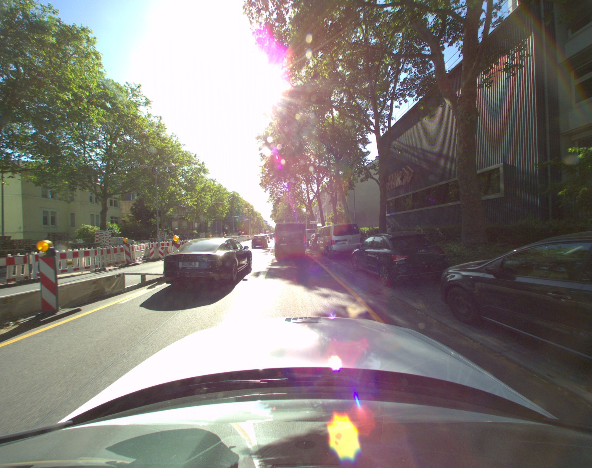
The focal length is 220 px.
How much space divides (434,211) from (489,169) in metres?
5.27

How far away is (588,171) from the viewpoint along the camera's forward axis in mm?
7074

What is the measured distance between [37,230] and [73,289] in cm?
3588

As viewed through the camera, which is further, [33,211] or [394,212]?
[33,211]

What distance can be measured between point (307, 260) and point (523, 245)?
983 cm

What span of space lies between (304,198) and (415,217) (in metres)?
25.4

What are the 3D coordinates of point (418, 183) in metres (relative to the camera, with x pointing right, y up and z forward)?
(10.80, 4.39, 20.23)

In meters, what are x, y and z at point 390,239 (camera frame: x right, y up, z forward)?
(2.52, -0.18, 6.18)

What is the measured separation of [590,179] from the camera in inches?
268

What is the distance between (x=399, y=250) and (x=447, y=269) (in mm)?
1854

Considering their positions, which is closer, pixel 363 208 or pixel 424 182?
pixel 424 182

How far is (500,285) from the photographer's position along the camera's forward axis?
9.51 feet

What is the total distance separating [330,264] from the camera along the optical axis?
10.7 metres

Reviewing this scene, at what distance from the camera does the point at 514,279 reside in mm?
2752

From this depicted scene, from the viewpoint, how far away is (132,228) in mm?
38908

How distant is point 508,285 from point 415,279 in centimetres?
380

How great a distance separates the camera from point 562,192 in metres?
7.61

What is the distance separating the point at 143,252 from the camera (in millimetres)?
13751

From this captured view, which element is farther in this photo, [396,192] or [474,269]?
[396,192]

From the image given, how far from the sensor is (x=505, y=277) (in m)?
2.88

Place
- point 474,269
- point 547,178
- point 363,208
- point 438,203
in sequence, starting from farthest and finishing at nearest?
point 363,208 > point 438,203 > point 547,178 > point 474,269

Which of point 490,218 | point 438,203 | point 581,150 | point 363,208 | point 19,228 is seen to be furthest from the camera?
point 363,208

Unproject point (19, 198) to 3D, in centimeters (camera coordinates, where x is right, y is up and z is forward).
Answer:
(-3297, 394, 2606)
